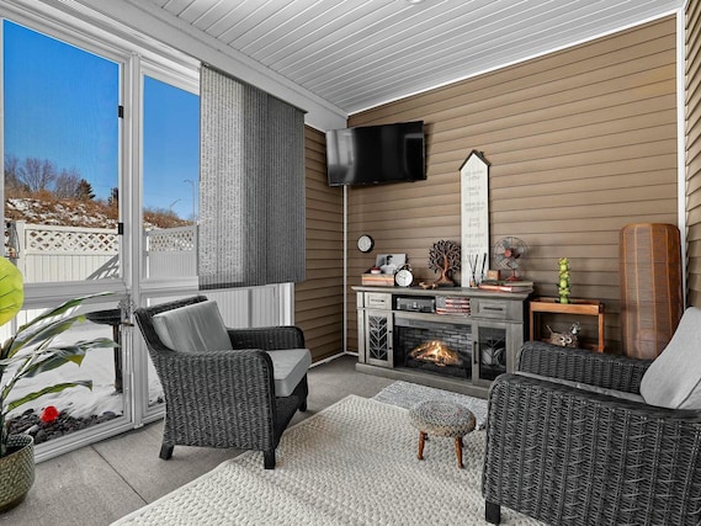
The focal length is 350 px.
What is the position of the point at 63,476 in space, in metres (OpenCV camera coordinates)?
(-1.63, 1.21, 1.93)

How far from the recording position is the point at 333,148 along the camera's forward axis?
4096 millimetres

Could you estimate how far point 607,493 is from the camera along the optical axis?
4.50 feet

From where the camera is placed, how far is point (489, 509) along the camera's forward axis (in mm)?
1613

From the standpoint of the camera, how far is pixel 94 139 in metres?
2.36

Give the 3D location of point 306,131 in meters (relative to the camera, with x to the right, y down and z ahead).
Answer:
(-0.52, -1.51, 4.02)

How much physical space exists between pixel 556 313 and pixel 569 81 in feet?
6.65

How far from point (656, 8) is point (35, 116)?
4407 millimetres

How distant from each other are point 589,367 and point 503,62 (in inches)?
113

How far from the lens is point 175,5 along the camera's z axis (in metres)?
2.54

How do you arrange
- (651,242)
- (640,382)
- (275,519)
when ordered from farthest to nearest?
1. (651,242)
2. (640,382)
3. (275,519)

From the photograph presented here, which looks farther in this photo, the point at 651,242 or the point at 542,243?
the point at 542,243

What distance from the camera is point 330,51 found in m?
3.19

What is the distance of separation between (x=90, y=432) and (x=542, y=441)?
270cm

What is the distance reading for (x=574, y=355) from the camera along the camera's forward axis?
2.15 m

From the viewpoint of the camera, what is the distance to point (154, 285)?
268cm

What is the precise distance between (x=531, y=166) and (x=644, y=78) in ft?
3.17

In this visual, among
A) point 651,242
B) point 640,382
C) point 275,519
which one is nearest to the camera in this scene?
point 275,519

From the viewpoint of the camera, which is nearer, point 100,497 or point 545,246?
point 100,497

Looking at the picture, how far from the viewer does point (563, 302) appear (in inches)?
114

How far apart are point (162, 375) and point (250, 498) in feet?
2.77

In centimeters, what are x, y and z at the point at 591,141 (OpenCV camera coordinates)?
(203, -103, 307)
